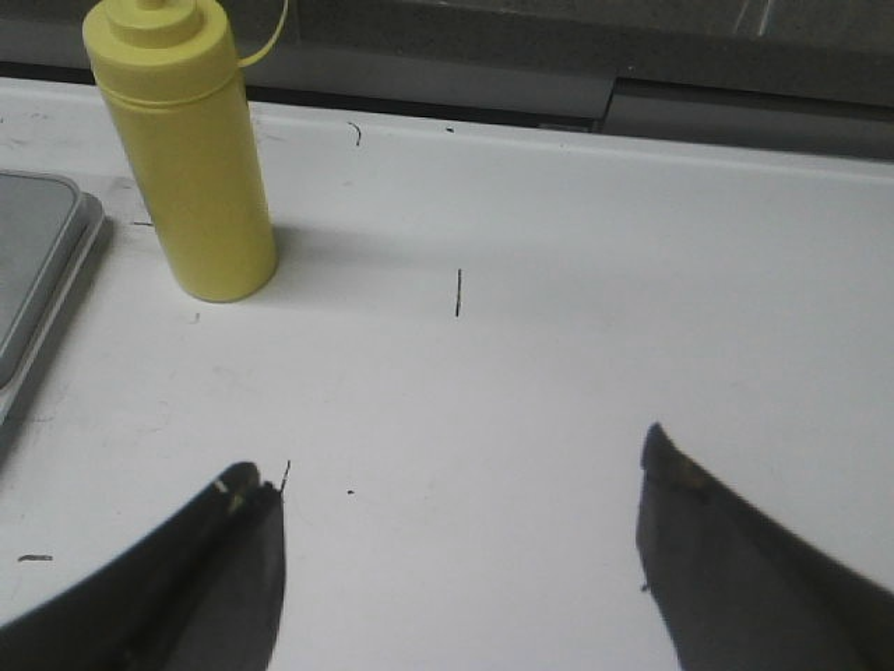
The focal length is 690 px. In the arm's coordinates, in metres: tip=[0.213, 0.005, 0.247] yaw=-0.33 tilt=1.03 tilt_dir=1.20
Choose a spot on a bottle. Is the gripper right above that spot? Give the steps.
Bottle: pixel (189, 160)
Spot straight below the gripper: below the picture
Gap right in the picture ≈ -0.116 m
Gap up in the picture ≈ 0.210 m
Picture right, in the arm's axes = (cos(yaw), sin(yaw)) = (cos(-0.33), sin(-0.33)) = (0.946, -0.324)
Picture up, in the arm's axes = (-sin(yaw), cos(yaw)) = (0.324, 0.946)
Move = gap right · picture right + gap up · picture up = -0.116 · (0.946, -0.324) + 0.210 · (0.324, 0.946) = (-0.042, 0.236) m
Target = tip + move = (0.213, 0.005) + (-0.042, 0.236) = (0.171, 0.241) m
Length of the move = √((-0.042)² + 0.236²) = 0.240 m
Lined up (within 0.02 m)? 0.240 ≥ 0.02, so no
